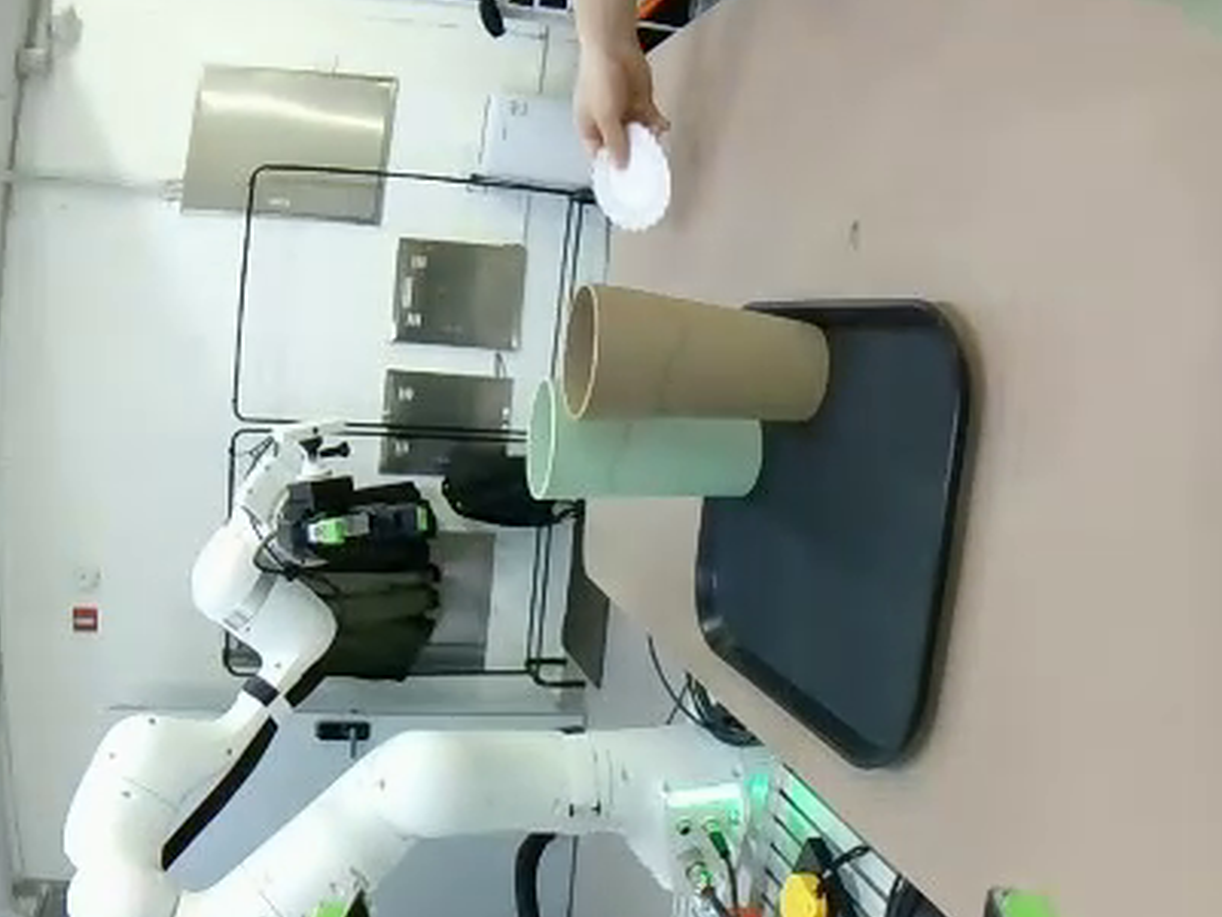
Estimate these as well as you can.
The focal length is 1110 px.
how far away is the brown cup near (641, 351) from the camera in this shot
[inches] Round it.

25in from the camera.

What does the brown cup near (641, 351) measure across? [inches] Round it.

Close to 3in.

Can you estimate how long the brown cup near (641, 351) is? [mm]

It's about 169mm long.

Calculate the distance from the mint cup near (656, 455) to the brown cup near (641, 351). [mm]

Roughly 123mm.

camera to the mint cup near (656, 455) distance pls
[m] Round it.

The camera is 0.75m from the mint cup near (656, 455).

